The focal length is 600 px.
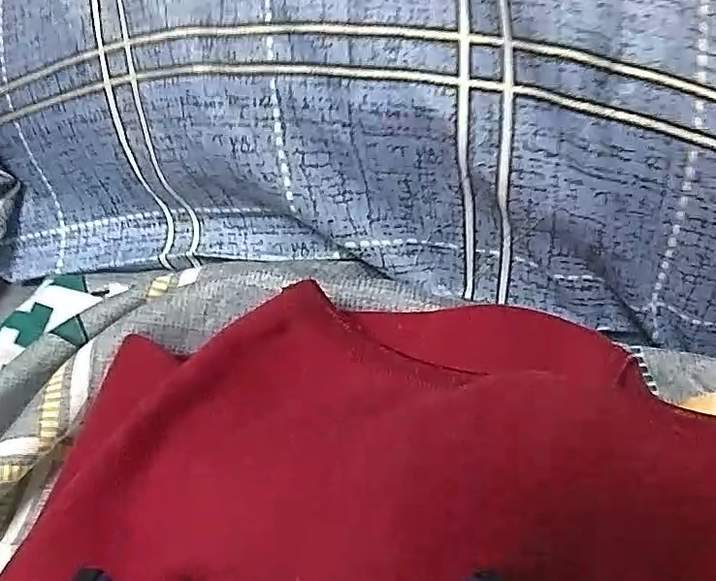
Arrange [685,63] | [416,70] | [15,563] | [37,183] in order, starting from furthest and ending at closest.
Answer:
[37,183]
[416,70]
[685,63]
[15,563]

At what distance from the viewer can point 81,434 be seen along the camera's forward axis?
0.169 meters

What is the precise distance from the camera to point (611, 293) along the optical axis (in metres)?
0.211

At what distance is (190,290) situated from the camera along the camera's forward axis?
232 millimetres

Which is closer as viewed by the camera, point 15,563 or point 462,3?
point 15,563

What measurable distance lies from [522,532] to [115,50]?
0.231m

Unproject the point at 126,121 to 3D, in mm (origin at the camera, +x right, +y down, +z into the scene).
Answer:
(-95, -76, 235)

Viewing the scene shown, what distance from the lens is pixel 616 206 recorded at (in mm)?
192

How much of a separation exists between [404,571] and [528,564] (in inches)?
1.11

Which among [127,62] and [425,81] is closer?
[425,81]

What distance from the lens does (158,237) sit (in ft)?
0.853

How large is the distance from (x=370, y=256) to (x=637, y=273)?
0.103 meters

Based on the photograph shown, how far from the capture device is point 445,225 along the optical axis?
218mm

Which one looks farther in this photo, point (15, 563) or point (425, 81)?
point (425, 81)

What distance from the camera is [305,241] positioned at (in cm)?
24.0

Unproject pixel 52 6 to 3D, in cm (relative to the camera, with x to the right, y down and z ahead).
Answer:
(-12.7, -13.5, 22.0)

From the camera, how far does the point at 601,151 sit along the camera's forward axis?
7.29 inches

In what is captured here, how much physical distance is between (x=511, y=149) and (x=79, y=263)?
0.660 feet

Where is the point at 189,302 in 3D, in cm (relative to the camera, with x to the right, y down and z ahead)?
(-6.6, 0.4, 22.8)

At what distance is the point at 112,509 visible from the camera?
0.142 m

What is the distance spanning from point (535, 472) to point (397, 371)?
0.055m

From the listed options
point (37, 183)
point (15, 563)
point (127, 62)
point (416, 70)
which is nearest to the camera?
point (15, 563)

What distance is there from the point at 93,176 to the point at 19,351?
8.7 cm
